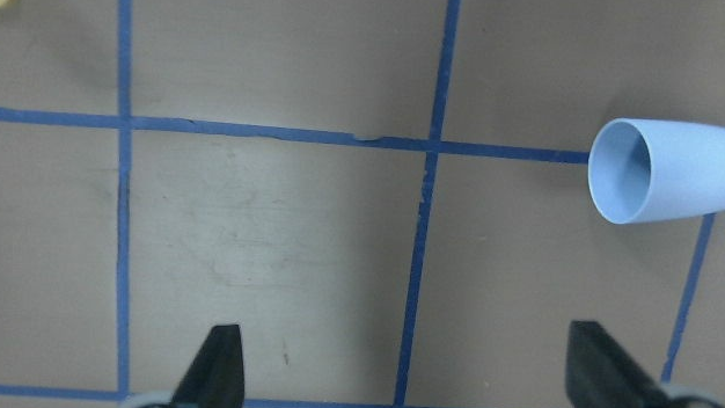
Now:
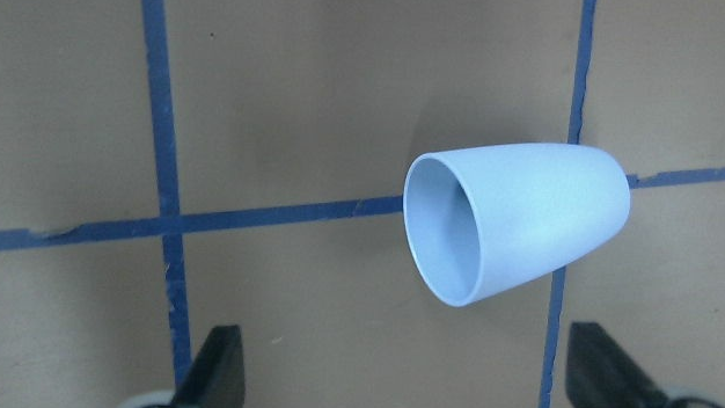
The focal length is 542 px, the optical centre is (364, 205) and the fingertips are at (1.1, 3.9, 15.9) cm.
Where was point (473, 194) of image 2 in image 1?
[652, 148]
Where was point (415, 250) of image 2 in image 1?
[592, 187]
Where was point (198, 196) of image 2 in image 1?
[454, 130]
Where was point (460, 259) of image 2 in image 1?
[628, 194]
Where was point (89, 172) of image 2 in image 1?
[395, 104]
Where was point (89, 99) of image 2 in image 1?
[404, 61]
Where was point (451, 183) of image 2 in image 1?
[633, 141]
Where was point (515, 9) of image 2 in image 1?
[695, 29]
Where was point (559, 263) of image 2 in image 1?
[712, 208]
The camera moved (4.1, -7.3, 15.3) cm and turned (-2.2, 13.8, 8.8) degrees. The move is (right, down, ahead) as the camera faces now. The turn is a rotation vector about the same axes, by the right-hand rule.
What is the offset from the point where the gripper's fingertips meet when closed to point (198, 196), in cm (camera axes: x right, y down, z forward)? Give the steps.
Same point in image 1: (454, 130)
Lens distortion: small
Without the rotation = (454, 130) rotated by (2.2, -13.8, -8.8) degrees = (309, 106)
Disparity in x = 309 − 198 = 111 px
Pixels from centre = 309 − 364 = -55 px
Depth = (focal length × move right − pixels from centre × move ahead) / disparity = (542 × 4.1 − (-55) × 15.3) / 111 = (2222.2 − (-841.5)) / 111 = 3063.7 / 111 = 27.6 cm
Right of the camera = (x − centre x) × depth / focal length = (198 − 364) × 27.6 / 542 = -8.5 cm
Down from the camera = (y − centre y) × depth / focal length = (196 − 205) × 27.6 / 542 = -0.5 cm
Offset = (right, down, depth) − fingertips = (-8.5, -0.5, 27.6) − (1.1, 3.9, 15.9) = (-9.6, -4.4, 11.7) cm
Is that point where the fingertips would close? no
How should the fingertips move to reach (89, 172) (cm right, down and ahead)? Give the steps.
Same point in image 1: (395, 104)
Lens distortion: small
Without the rotation = (395, 104) rotated by (2.2, -13.8, -8.8) degrees = (245, 87)
Disparity in x = 245 − 89 = 156 px
Pixels from centre = 245 − 364 = -119 px
Depth = (focal length × move right − pixels from centre × move ahead) / disparity = (542 × 4.1 − (-119) × 15.3) / 156 = (2222.2 − (-1820.7)) / 156 = 4042.9 / 156 = 25.9 cm
Right of the camera = (x − centre x) × depth / focal length = (89 − 364) × 25.9 / 542 = -13.1 cm
Down from the camera = (y − centre y) × depth / focal length = (172 − 205) × 25.9 / 542 = -1.6 cm
Offset = (right, down, depth) − fingertips = (-13.1, -1.6, 25.9) − (1.1, 3.9, 15.9) = (-14.2, -5.5, 10.0) cm
Is that point where the fingertips would close? no
